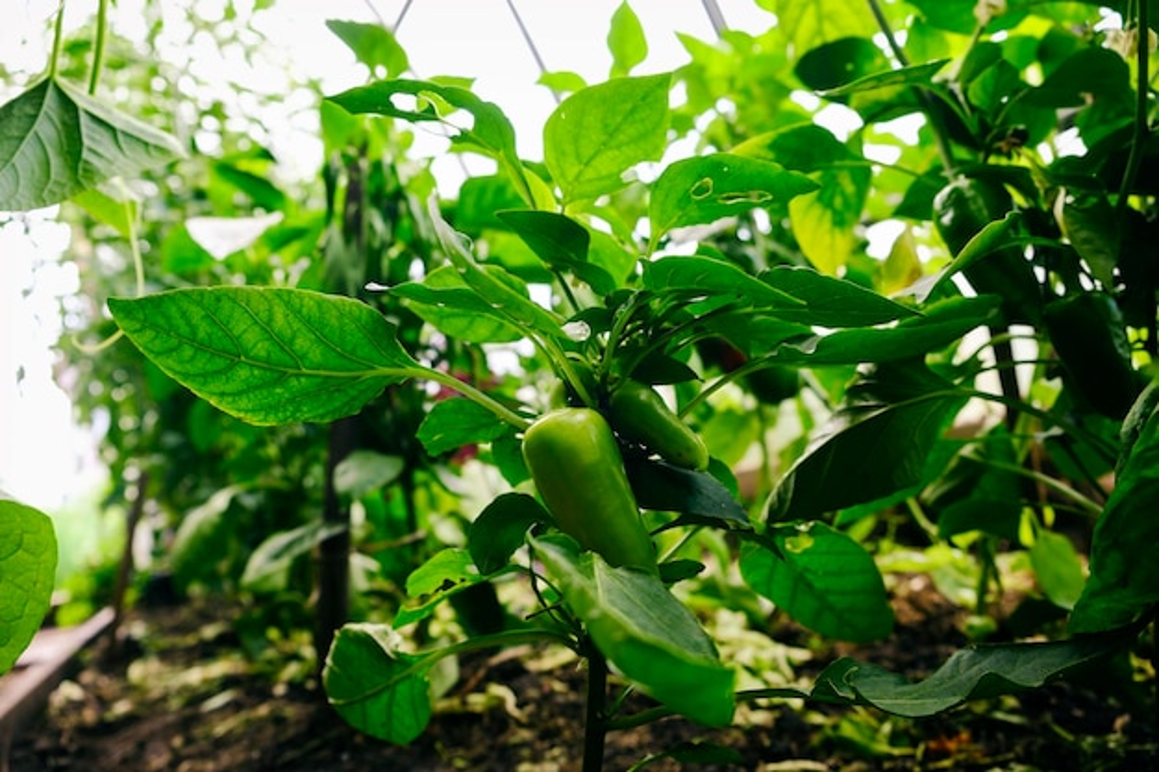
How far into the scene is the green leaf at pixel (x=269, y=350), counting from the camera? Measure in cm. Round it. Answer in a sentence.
Along the camera's viewing axis, the green leaf at pixel (x=269, y=350) is 43 cm out.

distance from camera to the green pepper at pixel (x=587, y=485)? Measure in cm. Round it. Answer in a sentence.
The estimated depth of the green pepper at pixel (x=587, y=485) from the camera is 39 cm.

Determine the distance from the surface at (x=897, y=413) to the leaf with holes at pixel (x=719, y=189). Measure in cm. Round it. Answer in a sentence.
Measured in 3D, the distance from the surface at (x=897, y=413) to the leaf with holes at pixel (x=719, y=189) is 19 cm.

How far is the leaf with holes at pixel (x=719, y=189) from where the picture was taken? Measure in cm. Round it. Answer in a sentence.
The distance from the camera to the leaf with holes at pixel (x=719, y=189) is 44 cm.

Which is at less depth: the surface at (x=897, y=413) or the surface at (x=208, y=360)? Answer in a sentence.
In this photo, of the surface at (x=897, y=413) and the surface at (x=208, y=360), the one closer to the camera is the surface at (x=208, y=360).

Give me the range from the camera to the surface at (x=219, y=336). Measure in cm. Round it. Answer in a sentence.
As far as I can tell, the surface at (x=219, y=336) is 42 cm from the camera.

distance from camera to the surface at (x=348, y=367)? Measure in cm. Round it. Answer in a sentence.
In camera coordinates, the surface at (x=348, y=367) has a depth of 45 cm.

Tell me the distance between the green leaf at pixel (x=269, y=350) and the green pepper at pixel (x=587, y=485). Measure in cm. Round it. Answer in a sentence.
The direct distance between the green leaf at pixel (x=269, y=350) and the green pepper at pixel (x=587, y=485) works out to 15 cm.

